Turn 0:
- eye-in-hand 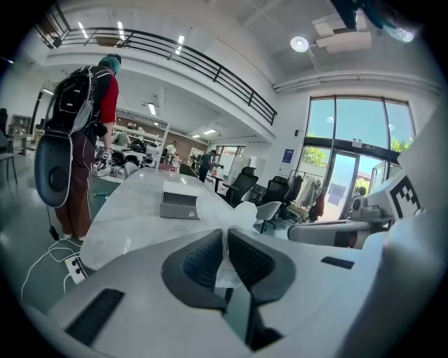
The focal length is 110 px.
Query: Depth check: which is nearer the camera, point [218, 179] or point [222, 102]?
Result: Looks like point [218, 179].
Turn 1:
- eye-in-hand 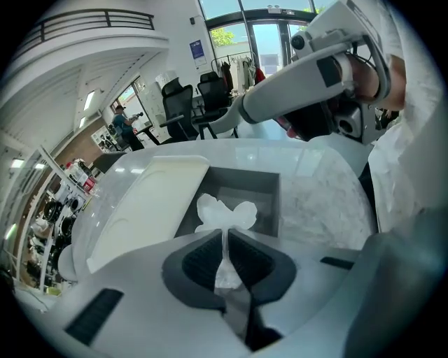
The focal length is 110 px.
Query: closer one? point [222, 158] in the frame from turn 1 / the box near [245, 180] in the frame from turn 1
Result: That's the box near [245, 180] in the frame from turn 1.
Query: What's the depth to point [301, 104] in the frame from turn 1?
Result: Roughly 0.2 feet.
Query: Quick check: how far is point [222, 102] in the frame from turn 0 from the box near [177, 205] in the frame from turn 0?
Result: About 9.3 feet.
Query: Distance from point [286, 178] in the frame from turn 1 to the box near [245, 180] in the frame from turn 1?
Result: Best guess: 0.3 feet.
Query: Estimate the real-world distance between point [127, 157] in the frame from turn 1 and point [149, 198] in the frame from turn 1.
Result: That's roughly 2.1 feet.
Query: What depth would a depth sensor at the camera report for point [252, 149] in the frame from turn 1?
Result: About 0.9 feet from the camera.
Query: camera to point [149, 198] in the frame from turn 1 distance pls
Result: Point [149, 198] in the frame from turn 1 sits about 0.5 feet away.
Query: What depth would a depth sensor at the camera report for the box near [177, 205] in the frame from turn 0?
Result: Roughly 1.2 feet.
